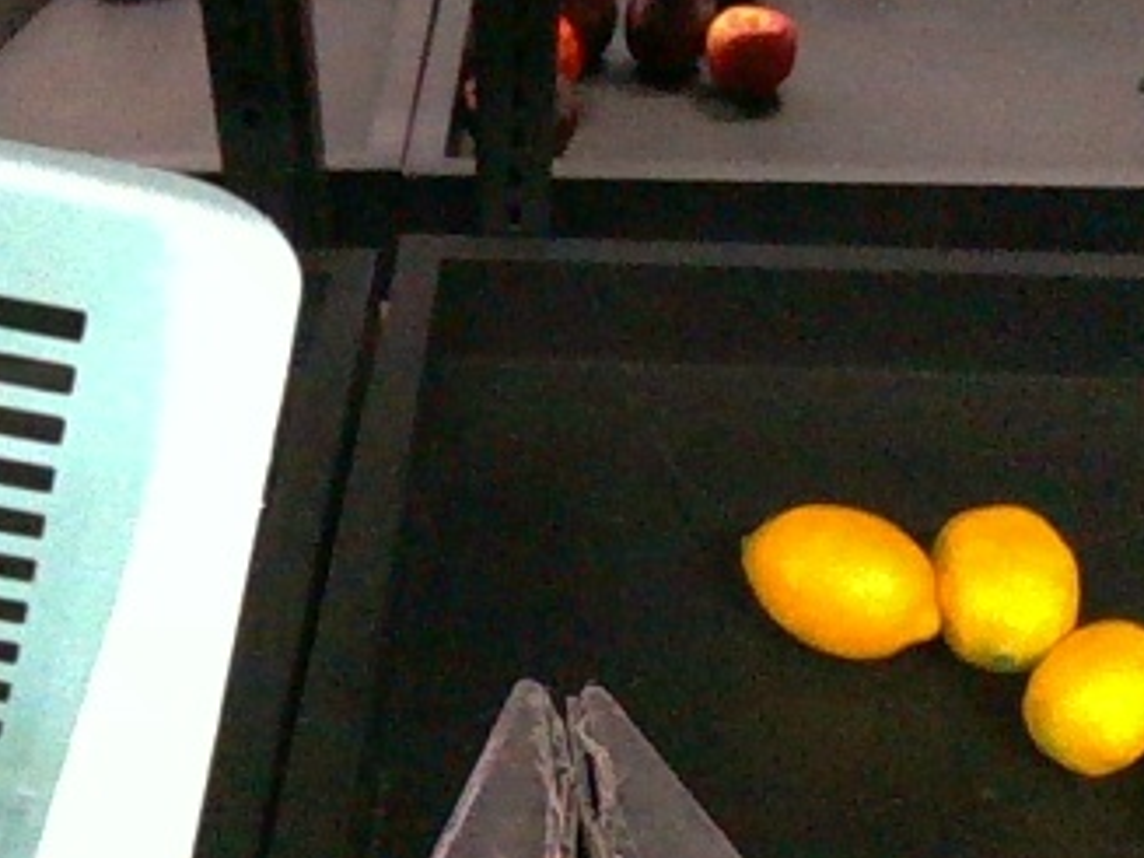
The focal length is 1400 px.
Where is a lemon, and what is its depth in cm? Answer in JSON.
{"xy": [837, 572], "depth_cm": 63.5}
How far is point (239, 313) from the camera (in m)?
0.288
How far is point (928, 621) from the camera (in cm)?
64.0
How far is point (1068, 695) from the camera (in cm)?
58.9
